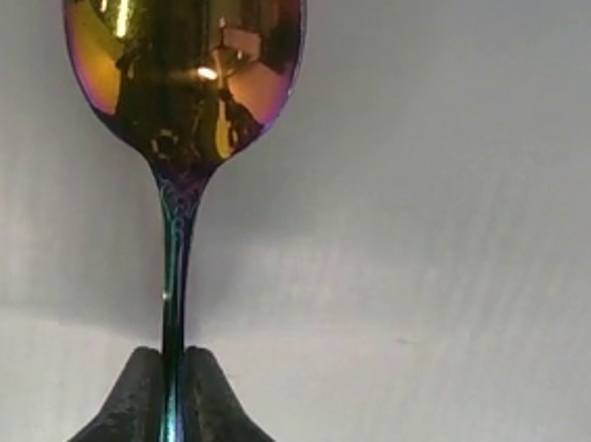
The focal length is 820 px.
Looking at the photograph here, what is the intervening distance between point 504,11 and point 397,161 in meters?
0.029

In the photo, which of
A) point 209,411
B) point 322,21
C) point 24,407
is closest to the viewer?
point 209,411

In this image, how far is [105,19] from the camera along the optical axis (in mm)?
111

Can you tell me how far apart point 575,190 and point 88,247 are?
8.8cm

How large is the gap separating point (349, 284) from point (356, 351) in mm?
16

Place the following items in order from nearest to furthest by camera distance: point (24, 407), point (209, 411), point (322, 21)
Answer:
point (209, 411) < point (322, 21) < point (24, 407)

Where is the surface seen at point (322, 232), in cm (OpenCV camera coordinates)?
(0.5, 0.2, 15.1)

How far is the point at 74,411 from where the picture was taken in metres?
0.160

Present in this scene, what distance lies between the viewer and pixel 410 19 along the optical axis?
0.447 feet

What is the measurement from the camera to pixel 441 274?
15.8cm

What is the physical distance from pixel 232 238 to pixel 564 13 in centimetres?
6.6

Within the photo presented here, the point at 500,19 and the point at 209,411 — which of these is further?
the point at 500,19

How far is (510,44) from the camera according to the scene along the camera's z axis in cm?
14.1

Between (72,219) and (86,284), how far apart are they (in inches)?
0.53

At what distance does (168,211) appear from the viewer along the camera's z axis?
12.9 centimetres

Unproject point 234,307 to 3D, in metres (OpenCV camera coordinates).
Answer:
(-0.012, 0.017, 0.155)

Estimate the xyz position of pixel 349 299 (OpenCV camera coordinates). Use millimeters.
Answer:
(10, 15, 158)

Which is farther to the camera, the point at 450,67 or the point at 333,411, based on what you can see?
the point at 333,411

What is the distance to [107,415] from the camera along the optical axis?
103 mm

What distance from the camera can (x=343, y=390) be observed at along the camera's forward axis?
167mm

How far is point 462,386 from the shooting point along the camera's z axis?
0.560 feet

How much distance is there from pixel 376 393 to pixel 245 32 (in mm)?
86

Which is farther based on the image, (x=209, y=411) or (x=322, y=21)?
(x=322, y=21)
